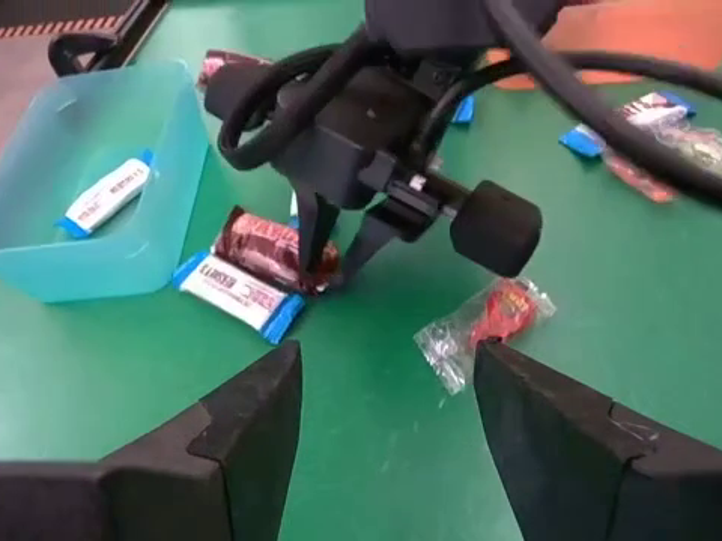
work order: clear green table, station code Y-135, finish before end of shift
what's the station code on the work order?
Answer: the station code is Y-135.
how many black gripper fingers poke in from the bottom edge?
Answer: two
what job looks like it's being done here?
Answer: sorting wrapped sweets into a bin
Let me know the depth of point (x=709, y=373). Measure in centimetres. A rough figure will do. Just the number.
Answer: 25
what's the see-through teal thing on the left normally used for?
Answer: holding or storing things
